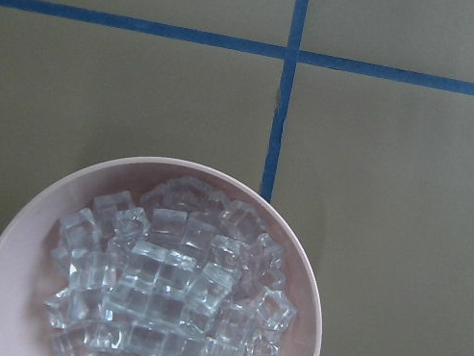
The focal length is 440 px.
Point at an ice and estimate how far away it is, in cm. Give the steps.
Position in the image: (80, 233)
Edge pixels: (77, 211), (83, 250)
Size in the image = √((83 - 77)² + (250 - 211)²) = 39 px
True size ≈ 2.6 cm
Depth = focal length · true size / size in the image = 440 · 2.6 / 39 = 29.3 cm
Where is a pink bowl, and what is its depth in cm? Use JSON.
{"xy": [27, 278], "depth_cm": 28.8}
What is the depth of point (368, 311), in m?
0.365
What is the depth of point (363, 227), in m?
0.364
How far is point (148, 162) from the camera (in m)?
0.258
